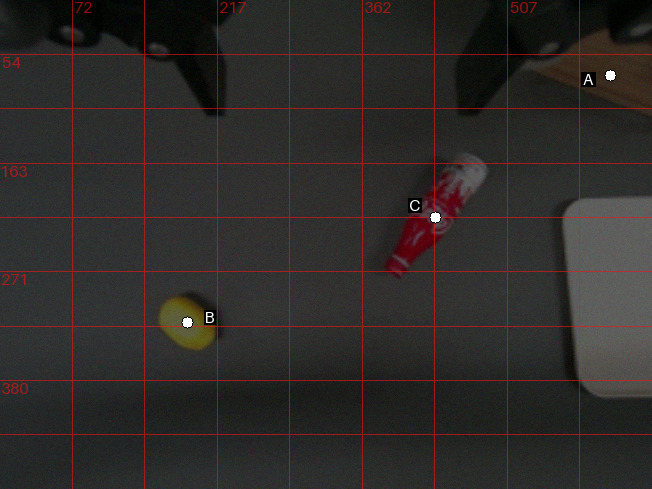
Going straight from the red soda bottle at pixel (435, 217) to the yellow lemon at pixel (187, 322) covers 35.2 centimeters.
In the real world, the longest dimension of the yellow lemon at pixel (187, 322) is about 8.4 centimeters.
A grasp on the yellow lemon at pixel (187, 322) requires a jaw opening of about 5.7 centimeters.
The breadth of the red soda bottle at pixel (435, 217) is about 5.1 centimeters.
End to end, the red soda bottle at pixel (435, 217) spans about 19.7 centimeters.
